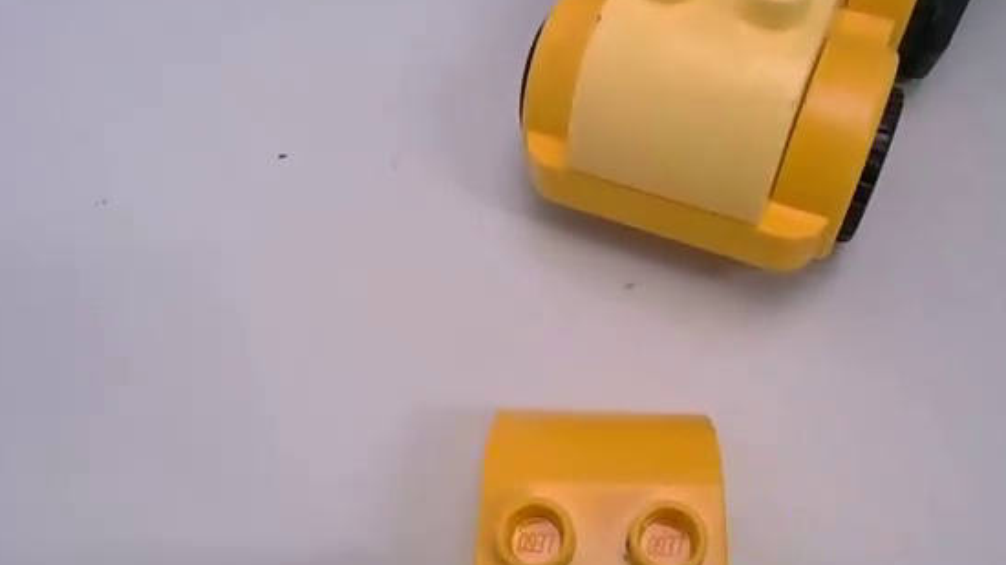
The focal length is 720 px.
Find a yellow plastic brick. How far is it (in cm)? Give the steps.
Position in the image: (708, 37)
Edges: (608, 0), (808, 76)
Apparent size = sqrt((808 - 608)^2 + (76 - 0)^2) = 214 px
Actual size ≈ 3.1 cm
Depth = focal length * actual size / apparent size = 720 * 3.1 / 214 = 10.4 cm
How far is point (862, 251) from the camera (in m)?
0.133
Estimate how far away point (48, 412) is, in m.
0.120
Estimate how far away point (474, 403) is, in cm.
12.0
